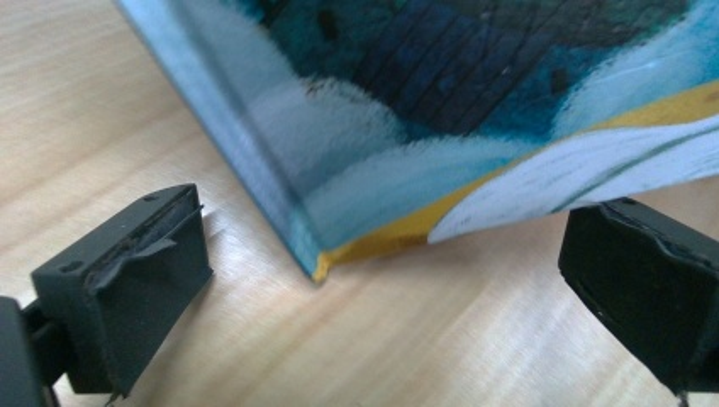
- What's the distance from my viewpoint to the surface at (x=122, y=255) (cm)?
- 6.1 centimeters
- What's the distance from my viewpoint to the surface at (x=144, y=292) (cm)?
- 6.4 centimeters
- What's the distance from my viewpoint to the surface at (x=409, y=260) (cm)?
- 10.7 centimeters
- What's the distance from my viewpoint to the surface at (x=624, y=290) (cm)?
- 7.0 centimeters
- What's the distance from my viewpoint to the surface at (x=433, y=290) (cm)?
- 10.5 centimeters
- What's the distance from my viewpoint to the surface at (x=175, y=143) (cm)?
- 10.4 centimeters
